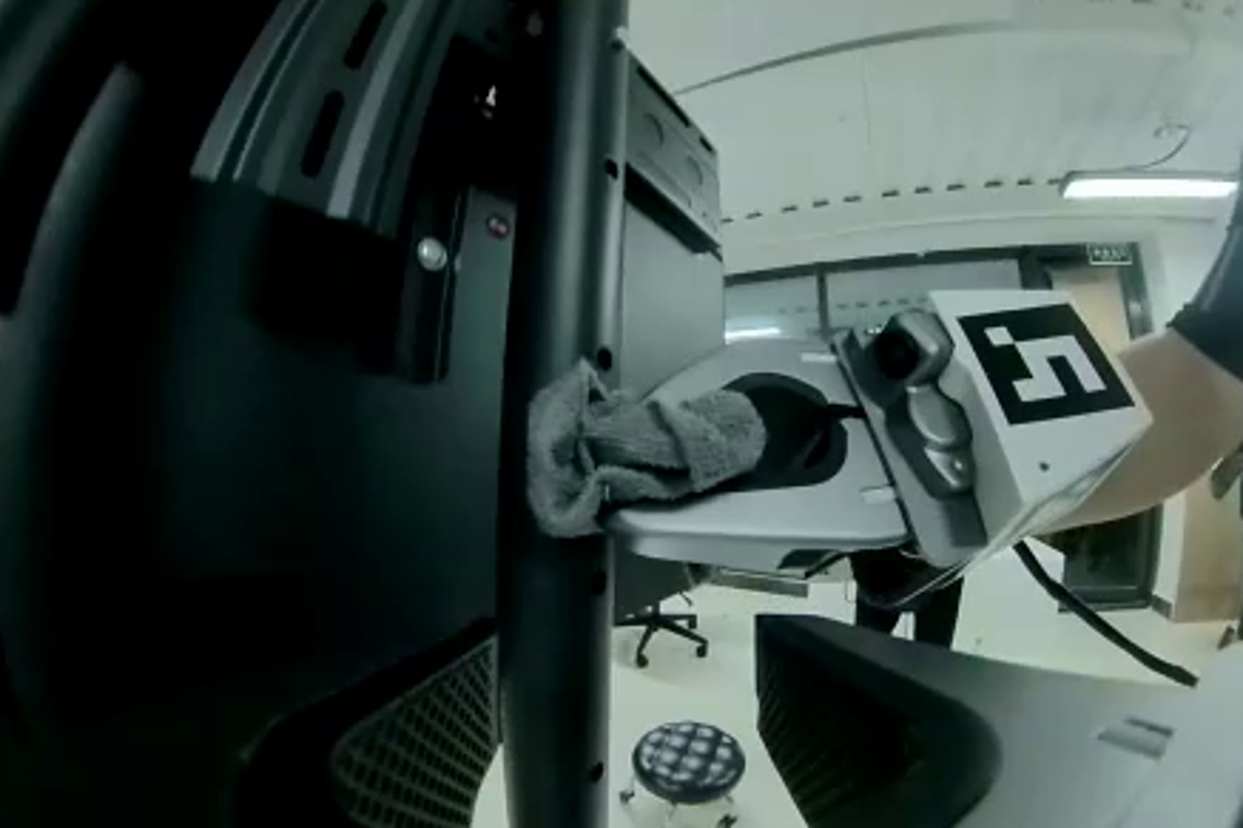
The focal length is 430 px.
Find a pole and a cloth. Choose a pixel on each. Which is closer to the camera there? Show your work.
Pole: at (561, 721), depth ~ 15.1 cm
Cloth: at (635, 450), depth ~ 12.1 cm
Depths: 12.1 < 15.1
Closer to the camera: cloth
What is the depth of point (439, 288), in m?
0.218
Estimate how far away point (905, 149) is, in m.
2.127
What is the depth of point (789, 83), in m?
1.629
